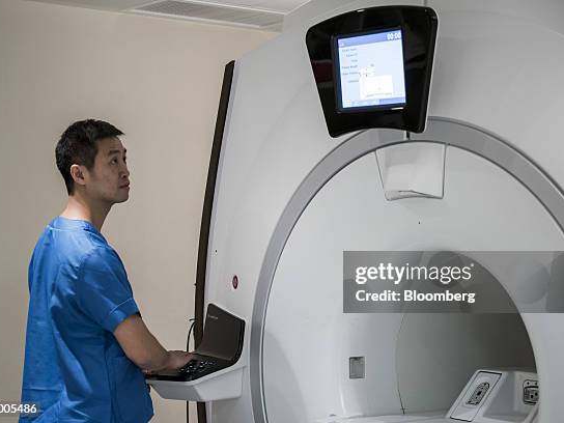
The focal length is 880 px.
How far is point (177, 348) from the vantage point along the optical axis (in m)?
4.13

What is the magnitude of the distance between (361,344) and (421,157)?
0.51 meters

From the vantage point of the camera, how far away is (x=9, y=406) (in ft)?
12.4

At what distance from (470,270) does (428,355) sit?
0.37 meters

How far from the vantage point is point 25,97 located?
3.73m

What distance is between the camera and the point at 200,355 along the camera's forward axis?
7.06ft

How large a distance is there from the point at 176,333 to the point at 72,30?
145 cm

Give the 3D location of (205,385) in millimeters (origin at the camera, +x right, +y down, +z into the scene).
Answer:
(-176, 402, 2036)

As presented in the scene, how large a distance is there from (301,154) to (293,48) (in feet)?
0.82

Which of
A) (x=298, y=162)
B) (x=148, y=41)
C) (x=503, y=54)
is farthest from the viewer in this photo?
(x=148, y=41)

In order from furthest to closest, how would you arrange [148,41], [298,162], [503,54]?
[148,41] → [298,162] → [503,54]

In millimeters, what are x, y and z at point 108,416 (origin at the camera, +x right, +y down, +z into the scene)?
(-397, 468, 2014)

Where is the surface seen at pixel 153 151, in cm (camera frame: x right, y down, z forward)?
(-59, -28, 408)

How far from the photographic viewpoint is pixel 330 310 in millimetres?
1935

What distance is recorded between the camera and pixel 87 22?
3.87 m

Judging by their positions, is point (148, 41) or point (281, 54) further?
point (148, 41)

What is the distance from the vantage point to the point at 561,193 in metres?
1.46

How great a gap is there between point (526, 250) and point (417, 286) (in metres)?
0.38

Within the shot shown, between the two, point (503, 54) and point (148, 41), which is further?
point (148, 41)

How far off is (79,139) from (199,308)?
1.74 ft

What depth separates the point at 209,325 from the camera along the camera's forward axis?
220cm

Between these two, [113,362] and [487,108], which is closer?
[487,108]

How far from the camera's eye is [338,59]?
1776 mm
